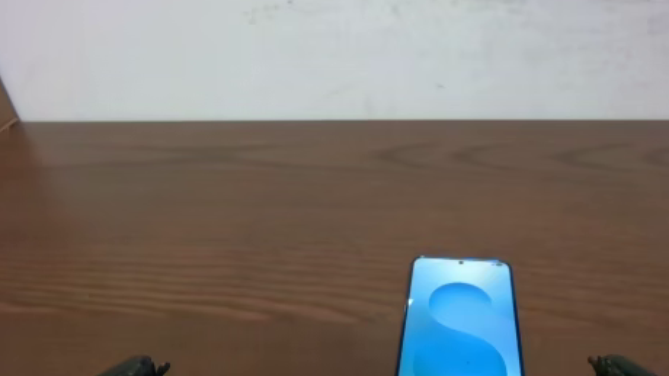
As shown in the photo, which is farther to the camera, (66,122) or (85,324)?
(66,122)

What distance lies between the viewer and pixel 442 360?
0.900 ft

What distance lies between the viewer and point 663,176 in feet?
1.477

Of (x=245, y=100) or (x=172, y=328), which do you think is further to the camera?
(x=245, y=100)

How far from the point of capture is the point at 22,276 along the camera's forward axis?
15.46 inches

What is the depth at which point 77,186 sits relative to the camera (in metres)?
0.519

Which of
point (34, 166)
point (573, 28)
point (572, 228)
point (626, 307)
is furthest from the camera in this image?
point (34, 166)

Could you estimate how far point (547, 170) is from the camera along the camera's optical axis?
475 millimetres

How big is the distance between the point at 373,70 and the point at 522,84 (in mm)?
184

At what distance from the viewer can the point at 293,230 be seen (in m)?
0.419

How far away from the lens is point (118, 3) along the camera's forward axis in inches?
23.32

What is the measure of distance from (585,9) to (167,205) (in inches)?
19.43

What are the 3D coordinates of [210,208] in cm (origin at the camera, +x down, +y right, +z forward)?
(2.0, -11.7, 46.1)

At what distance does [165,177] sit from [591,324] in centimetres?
42.8

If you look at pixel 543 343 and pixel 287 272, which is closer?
pixel 543 343

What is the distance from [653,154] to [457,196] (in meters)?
0.240

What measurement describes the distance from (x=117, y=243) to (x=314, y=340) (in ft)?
0.708

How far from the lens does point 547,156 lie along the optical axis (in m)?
0.503

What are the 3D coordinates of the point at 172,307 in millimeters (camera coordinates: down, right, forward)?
(87, -117, 347)

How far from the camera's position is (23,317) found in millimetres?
350

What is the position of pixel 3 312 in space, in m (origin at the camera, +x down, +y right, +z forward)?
(0.092, -0.241, 0.357)

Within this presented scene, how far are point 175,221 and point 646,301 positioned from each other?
0.392 metres

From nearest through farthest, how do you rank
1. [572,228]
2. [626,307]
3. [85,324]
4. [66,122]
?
1. [626,307]
2. [85,324]
3. [572,228]
4. [66,122]
